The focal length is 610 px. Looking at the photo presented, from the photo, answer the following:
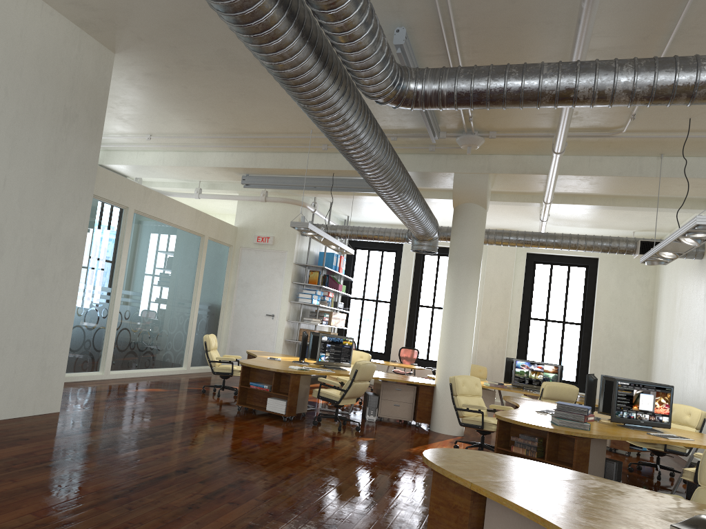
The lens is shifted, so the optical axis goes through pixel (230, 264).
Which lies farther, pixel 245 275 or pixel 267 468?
pixel 245 275

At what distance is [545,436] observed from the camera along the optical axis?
21.5 feet

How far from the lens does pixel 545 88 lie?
4665mm

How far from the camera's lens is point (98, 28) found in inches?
274

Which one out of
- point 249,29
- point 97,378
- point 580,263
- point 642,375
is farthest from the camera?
point 580,263

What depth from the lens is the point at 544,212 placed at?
11.2m

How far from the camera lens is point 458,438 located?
9393 mm

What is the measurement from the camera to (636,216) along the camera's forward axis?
12282mm

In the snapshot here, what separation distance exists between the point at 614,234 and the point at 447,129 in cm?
818

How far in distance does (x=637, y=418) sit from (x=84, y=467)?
20.6ft

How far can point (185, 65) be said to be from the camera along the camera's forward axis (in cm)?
769

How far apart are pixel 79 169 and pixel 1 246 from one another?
1456 mm

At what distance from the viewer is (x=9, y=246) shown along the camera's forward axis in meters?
6.34

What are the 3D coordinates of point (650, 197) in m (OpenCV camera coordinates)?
(7.39, -1.18, 10.76)

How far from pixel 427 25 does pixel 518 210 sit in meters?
8.52

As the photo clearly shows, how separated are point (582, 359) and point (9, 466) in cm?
1436

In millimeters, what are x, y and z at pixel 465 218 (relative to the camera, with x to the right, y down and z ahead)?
(3794, -754, 9905)

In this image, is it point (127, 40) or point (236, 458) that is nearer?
point (236, 458)

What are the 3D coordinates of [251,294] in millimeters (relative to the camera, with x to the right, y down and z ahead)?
(486, 713, 14544)

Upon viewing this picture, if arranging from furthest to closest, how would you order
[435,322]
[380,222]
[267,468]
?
[435,322], [380,222], [267,468]

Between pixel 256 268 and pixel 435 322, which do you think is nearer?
pixel 256 268

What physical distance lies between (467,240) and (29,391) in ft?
23.0

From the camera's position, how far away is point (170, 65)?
775 cm
